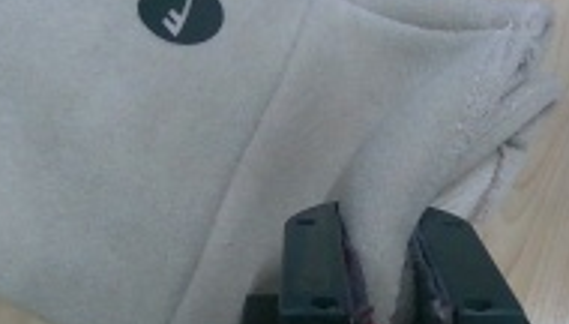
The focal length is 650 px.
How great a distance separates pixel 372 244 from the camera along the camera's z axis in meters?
0.098

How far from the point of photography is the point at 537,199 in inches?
9.61

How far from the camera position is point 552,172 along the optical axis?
250 millimetres

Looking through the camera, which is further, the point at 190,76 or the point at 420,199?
the point at 190,76

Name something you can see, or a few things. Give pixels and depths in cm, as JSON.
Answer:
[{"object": "round black logo", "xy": [181, 13], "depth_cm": 17.7}]

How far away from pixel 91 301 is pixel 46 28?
3.20 inches

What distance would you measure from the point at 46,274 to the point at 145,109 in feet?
0.157

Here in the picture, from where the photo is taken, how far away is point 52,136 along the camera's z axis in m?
0.152

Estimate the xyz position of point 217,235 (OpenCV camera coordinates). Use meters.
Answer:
(-0.013, 0.015, 0.130)

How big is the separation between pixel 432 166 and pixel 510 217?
14.1 cm

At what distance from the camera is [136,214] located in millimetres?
137

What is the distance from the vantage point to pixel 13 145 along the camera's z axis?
0.490ft

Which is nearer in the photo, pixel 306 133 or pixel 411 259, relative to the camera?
pixel 411 259

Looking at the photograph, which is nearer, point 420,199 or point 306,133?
point 420,199

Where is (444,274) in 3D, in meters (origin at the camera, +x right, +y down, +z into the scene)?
(0.021, 0.015, 0.084)

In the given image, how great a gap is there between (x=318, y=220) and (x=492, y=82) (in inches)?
2.08

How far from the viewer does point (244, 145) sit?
14.8cm

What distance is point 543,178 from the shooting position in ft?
0.816
